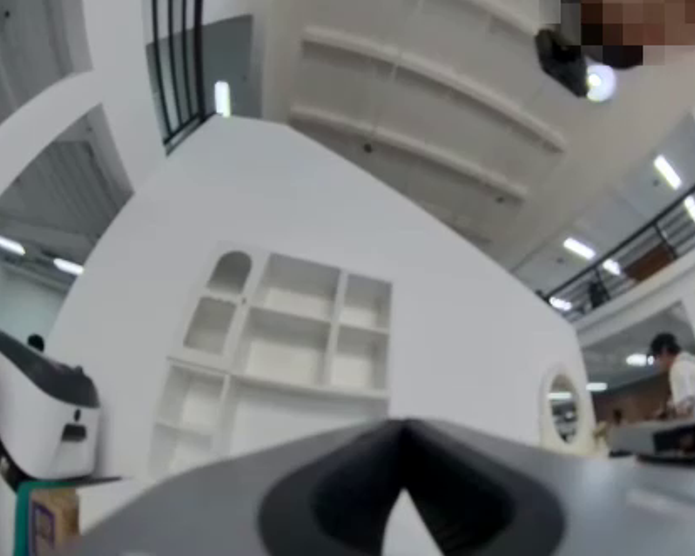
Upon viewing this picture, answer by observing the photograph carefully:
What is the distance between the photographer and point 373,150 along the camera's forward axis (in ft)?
16.833

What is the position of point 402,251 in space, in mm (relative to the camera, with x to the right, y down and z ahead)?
(400, -204, 1844)

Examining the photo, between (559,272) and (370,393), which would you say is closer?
(370,393)

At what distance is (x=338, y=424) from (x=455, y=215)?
6193 mm

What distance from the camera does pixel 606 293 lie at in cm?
311.4

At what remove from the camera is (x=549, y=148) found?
419.2 cm

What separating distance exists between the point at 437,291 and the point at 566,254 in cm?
658.4

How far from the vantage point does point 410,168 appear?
17.463 feet

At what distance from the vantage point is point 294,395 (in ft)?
3.928

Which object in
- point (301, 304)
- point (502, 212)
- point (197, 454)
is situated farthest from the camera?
point (502, 212)

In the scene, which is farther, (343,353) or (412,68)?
(412,68)

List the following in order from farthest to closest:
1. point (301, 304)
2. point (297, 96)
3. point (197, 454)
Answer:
point (297, 96)
point (301, 304)
point (197, 454)

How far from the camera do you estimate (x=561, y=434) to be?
4.001 feet

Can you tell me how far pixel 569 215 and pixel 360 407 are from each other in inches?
241.02

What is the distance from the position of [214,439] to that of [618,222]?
8.290m

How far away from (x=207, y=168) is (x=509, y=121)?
212.41 inches

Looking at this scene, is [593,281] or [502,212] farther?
[502,212]

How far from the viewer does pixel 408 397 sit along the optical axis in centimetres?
126.4

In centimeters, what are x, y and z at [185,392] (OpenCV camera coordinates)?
(-79.6, 52.5, 108.8)

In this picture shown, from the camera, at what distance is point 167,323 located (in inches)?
48.51

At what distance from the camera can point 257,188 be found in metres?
1.882

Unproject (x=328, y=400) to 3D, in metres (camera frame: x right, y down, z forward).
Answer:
(-0.113, 0.615, 1.209)

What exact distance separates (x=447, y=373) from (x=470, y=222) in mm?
5857
